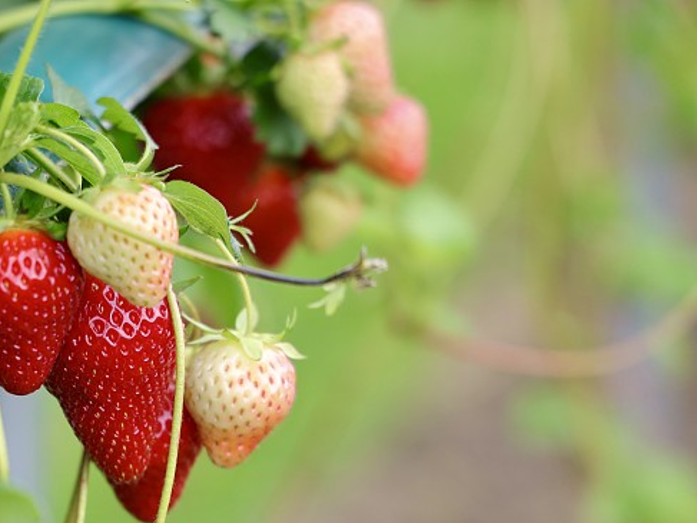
Camera distance of the red strawberry near (115,378), in millimetres? No need to be exact. Spell it out.
five hundred fifty-two millimetres

With the gripper opened to 80 millimetres, will the red strawberry near (115,378) fit between the fingers? True or false?
true

Is the unripe green strawberry near (238,394) small enough across to fit a 50 millimetres opening? True or false?
true

Width of the pale pink strawberry near (123,248) greater than 10 millimetres? True or false?
true

how long is the red strawberry near (115,378) actually, not in the image
Answer in millimetres. No need to be exact. Spell it out.
fifty millimetres

